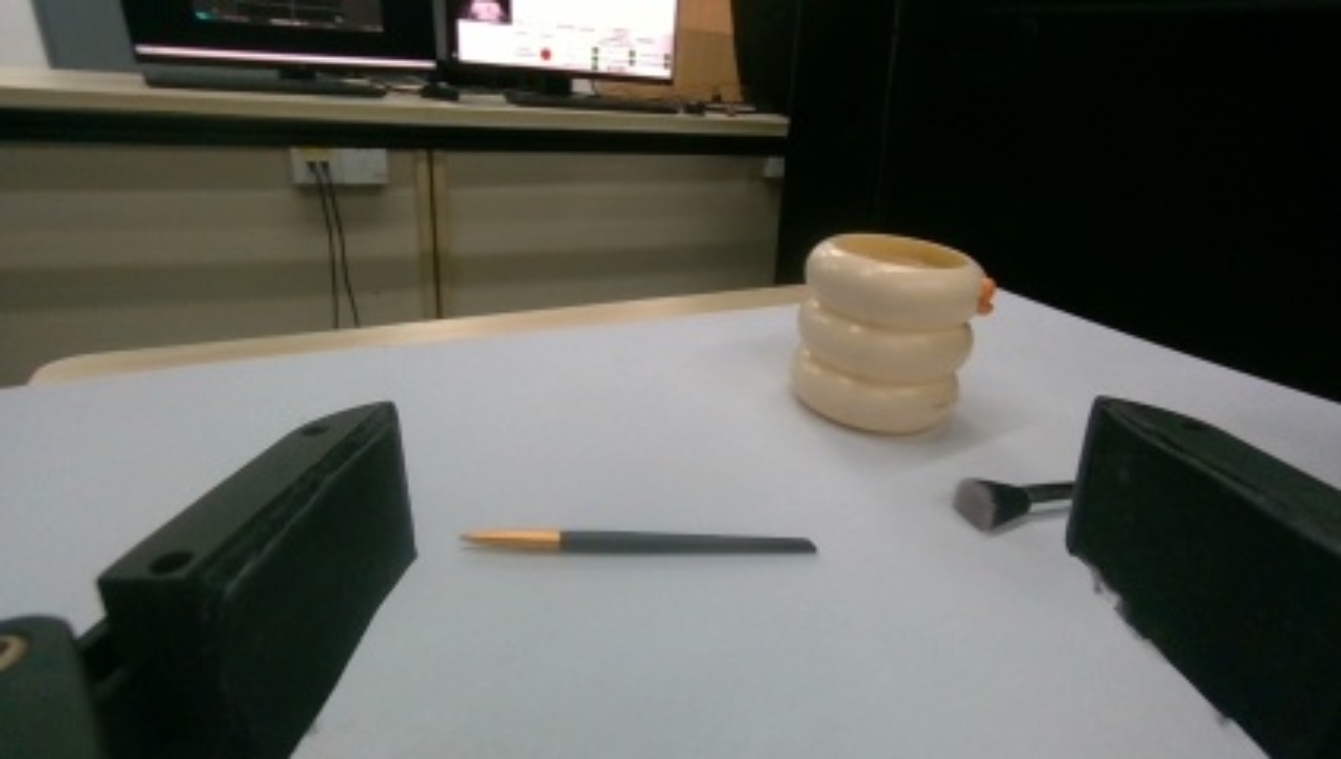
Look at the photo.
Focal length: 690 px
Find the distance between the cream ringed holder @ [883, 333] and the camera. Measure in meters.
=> 0.375 meters.
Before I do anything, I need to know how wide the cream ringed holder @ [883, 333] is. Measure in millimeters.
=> 99 millimeters.
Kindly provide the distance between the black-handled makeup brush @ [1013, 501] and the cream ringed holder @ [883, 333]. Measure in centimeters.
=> 10.8 centimeters.
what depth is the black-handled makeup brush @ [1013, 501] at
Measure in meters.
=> 0.323 meters.
